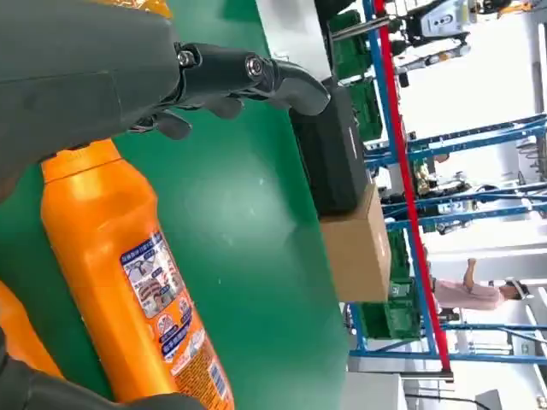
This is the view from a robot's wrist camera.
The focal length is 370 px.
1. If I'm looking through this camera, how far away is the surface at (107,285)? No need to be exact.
Estimated at 9 inches.
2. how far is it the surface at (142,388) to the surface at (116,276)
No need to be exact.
It's about 3 inches.
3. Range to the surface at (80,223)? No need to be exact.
Approximately 9 inches.
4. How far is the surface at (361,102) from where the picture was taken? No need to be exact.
About 91 inches.
